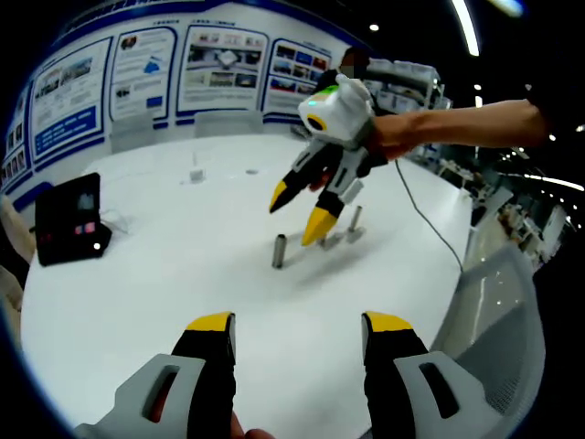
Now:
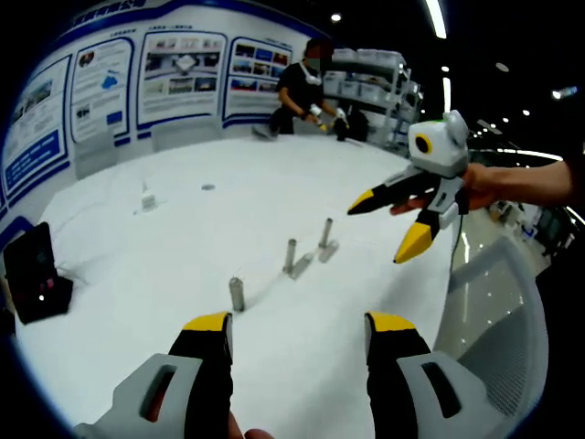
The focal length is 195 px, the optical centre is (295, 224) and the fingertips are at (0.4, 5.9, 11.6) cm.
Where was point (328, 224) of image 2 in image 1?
[358, 211]
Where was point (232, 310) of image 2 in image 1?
[271, 267]
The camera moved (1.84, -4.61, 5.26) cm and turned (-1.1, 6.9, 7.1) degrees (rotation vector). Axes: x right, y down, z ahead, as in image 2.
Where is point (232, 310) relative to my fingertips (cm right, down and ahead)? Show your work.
In image 1: (271, 267)
Lens distortion: too large to triangulate
Depth ≈ 21.8 cm
Right of the camera ≈ -7.9 cm
Down from the camera ≈ 10.9 cm
From the fingertips = (right, down, depth) - fingertips = (-7.9, 10.9, 21.8) - (0.4, 5.9, 11.6) = (-8.3, 5.0, 10.2) cm
Would the fingertips close on that exact spot? no
